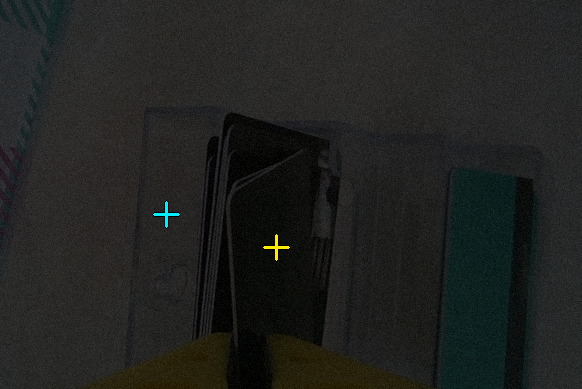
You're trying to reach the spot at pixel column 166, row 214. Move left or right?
left

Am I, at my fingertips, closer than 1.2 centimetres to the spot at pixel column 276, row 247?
No

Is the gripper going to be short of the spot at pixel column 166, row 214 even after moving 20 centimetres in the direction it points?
No

